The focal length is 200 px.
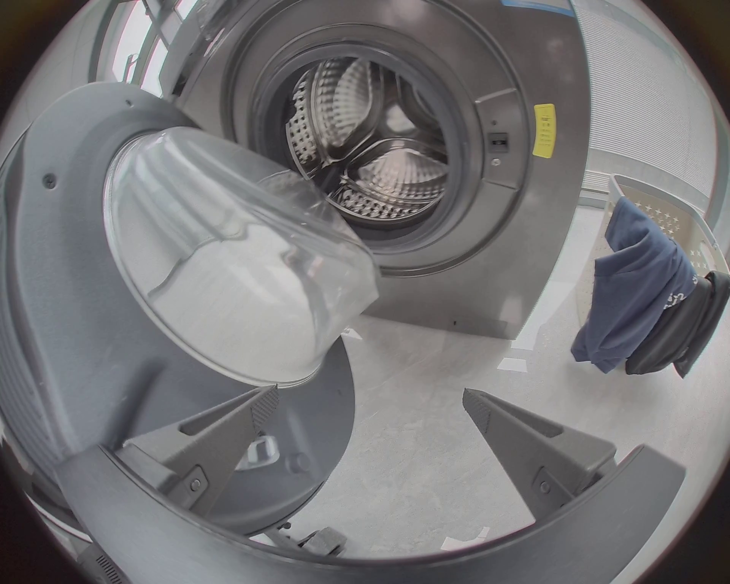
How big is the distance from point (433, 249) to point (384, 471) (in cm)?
50.4

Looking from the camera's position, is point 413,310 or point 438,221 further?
point 413,310

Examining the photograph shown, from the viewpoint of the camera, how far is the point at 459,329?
48.3cm

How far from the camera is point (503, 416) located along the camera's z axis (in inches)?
2.55

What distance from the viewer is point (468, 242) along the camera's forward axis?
26.8 cm

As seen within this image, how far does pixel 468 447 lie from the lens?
0.342 meters

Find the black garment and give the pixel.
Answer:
[678, 327]

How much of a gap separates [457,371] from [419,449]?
21.2 centimetres

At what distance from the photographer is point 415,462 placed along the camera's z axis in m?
0.363

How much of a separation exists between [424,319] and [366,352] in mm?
204

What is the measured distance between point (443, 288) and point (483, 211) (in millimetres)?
183

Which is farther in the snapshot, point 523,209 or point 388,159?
point 388,159

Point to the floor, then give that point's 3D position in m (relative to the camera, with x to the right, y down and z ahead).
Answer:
(425, 449), at (0.138, 0.367, 0.374)

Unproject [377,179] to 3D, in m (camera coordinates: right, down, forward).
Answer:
(0.034, -0.323, 0.521)

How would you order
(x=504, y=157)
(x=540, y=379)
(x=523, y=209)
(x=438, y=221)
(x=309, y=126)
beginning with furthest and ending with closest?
(x=309, y=126) > (x=540, y=379) > (x=438, y=221) > (x=523, y=209) > (x=504, y=157)

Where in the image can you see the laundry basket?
(668, 216)

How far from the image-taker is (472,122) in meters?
0.142

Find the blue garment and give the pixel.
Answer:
(632, 295)

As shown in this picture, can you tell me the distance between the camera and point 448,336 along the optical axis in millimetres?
525

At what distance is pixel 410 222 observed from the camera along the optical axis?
339 mm

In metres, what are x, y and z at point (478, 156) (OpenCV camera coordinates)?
(0.121, -0.145, 0.168)

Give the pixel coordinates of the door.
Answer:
[68, 305]
